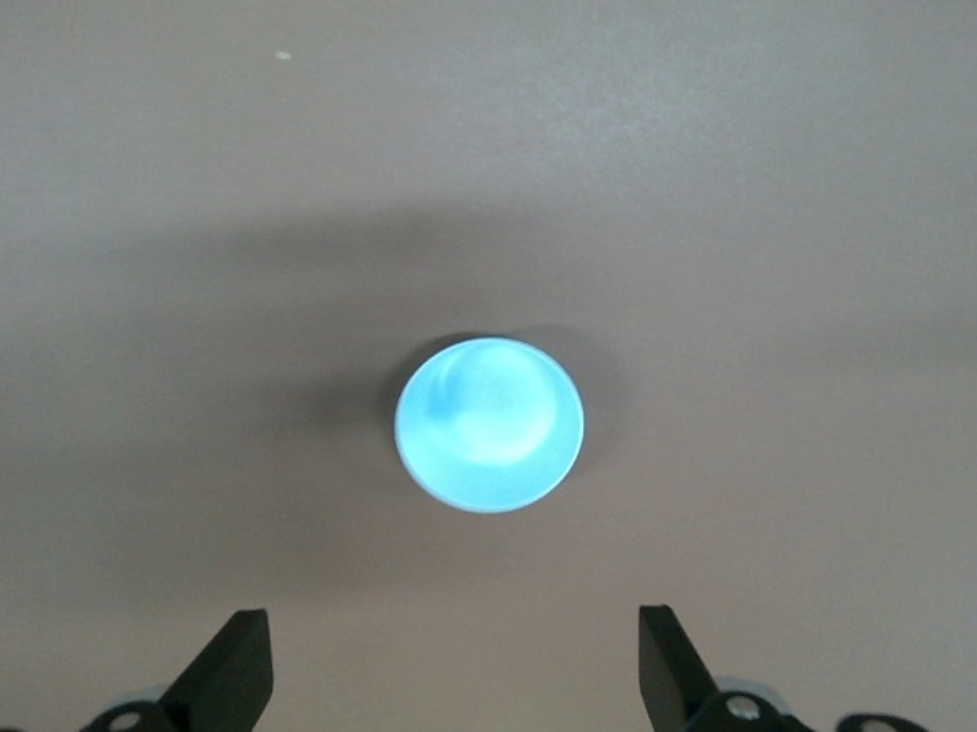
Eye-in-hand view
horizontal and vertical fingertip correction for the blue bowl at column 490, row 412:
right by 0.3 inches and up by 0.5 inches
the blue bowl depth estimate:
17.3 inches
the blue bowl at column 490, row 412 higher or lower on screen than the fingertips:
higher
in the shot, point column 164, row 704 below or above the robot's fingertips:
below
